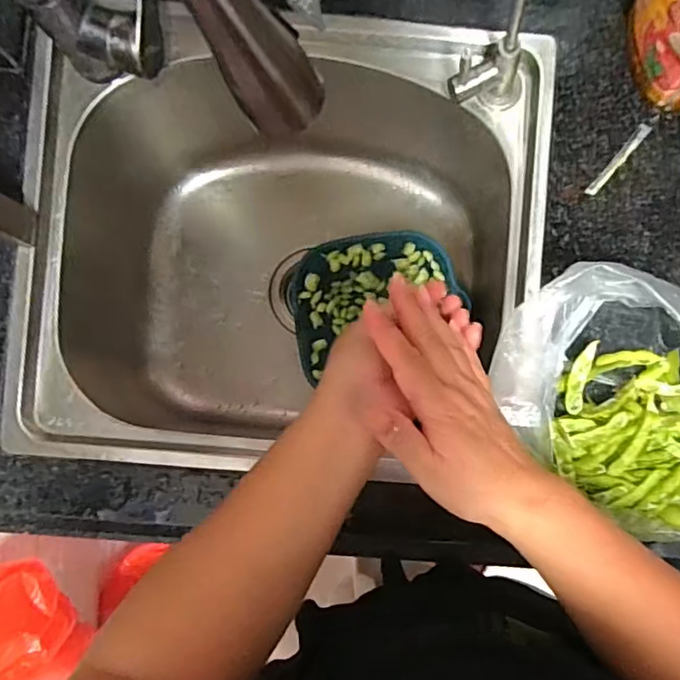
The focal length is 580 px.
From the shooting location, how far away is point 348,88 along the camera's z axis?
0.699 meters

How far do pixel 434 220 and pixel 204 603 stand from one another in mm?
534

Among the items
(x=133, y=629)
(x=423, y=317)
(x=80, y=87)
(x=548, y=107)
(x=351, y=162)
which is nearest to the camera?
(x=133, y=629)

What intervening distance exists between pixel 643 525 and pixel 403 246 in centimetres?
37.7

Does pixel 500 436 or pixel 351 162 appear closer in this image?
pixel 500 436

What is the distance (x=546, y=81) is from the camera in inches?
20.71

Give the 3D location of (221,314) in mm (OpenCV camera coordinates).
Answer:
(-137, -25, 732)

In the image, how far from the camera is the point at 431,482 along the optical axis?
326mm

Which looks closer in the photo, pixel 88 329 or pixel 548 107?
pixel 548 107

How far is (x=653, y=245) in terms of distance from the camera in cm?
49.5

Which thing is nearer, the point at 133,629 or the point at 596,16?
the point at 133,629

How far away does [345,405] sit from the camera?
0.359 metres

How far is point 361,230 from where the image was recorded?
743 mm

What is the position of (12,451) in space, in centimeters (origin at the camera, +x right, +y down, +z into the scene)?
(-27.5, 9.9, 52.1)

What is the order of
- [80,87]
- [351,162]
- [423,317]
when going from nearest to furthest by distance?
[423,317], [80,87], [351,162]

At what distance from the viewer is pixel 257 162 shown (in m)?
0.742

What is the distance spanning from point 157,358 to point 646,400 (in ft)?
1.745

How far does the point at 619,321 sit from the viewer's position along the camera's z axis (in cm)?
48.9

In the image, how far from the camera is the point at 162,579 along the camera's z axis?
13.13 inches

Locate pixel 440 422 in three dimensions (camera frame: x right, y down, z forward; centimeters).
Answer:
(6.1, 4.9, 33.0)

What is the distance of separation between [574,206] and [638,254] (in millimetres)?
71

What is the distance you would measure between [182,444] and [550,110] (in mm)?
445

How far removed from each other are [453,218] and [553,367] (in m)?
0.300
